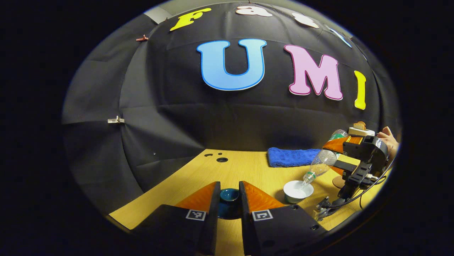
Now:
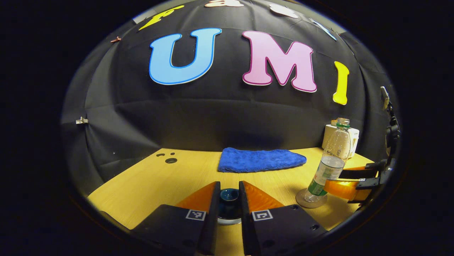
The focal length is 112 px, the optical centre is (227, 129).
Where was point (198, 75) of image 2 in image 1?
[253, 84]
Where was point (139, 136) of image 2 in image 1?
[184, 137]
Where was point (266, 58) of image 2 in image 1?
[305, 71]
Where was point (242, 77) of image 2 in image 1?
[289, 88]
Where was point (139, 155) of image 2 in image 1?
[182, 155]
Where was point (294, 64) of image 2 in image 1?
[325, 76]
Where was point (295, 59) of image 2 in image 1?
[326, 71]
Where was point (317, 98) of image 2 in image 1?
[343, 104]
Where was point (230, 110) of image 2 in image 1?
[278, 115]
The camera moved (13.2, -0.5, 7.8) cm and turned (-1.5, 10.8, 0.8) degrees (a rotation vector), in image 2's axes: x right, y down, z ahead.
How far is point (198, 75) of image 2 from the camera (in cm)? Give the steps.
Match in image 1: (253, 84)
Lens distortion: too large to triangulate
Estimated depth ~ 37.2 cm
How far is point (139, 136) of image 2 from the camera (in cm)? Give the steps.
Match in image 1: (184, 137)
Lens distortion: too large to triangulate
Estimated depth ~ 49.4 cm
